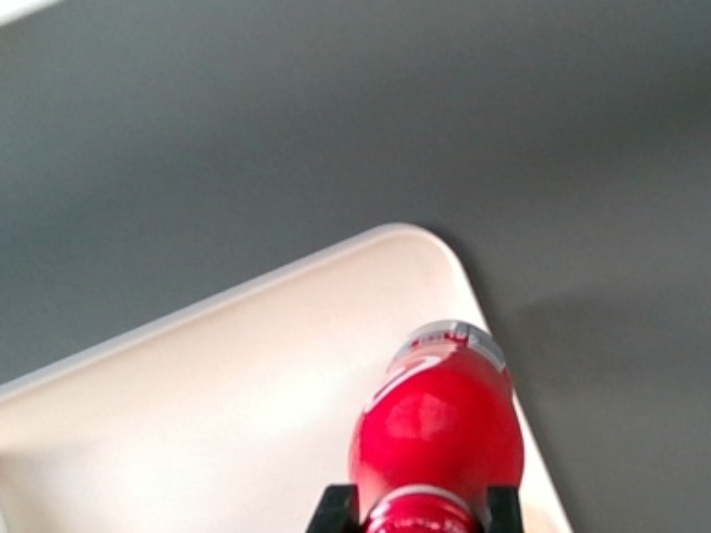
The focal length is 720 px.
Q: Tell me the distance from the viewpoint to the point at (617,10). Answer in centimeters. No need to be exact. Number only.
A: 37
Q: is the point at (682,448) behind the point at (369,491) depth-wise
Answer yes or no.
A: Yes.
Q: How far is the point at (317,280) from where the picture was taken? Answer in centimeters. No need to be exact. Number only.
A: 40
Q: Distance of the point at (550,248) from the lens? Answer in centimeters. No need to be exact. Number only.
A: 38
